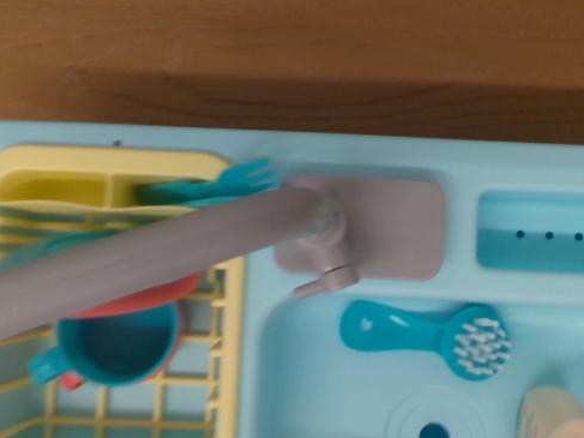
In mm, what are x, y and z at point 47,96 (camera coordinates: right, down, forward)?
(-160, -80, 496)

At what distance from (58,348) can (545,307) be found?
262 millimetres

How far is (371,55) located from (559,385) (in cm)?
23.3

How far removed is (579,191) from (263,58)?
0.718 ft

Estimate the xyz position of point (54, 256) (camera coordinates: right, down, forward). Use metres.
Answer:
(-0.065, 0.010, 0.207)

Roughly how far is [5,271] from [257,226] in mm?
72

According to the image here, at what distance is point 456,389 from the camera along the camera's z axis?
422 mm

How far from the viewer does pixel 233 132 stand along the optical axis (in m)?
0.38

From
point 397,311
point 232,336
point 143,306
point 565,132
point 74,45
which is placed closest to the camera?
point 143,306

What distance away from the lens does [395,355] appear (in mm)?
424

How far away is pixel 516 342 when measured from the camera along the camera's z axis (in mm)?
419

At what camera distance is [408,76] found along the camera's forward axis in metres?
0.47

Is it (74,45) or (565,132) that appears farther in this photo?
(74,45)

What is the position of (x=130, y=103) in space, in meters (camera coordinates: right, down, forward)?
(-0.105, -0.075, 0.488)

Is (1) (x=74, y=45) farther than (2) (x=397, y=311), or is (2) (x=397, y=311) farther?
(1) (x=74, y=45)

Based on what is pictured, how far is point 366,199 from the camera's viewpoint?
0.35 meters

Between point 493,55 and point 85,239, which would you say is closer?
point 85,239

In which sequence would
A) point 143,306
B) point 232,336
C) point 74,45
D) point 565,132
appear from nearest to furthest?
point 143,306, point 232,336, point 565,132, point 74,45

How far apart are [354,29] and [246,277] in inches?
7.61

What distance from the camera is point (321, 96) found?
473 millimetres

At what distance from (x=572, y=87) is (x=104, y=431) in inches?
13.92

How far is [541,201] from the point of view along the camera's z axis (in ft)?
1.27

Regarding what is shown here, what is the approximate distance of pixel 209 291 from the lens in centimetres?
43.1
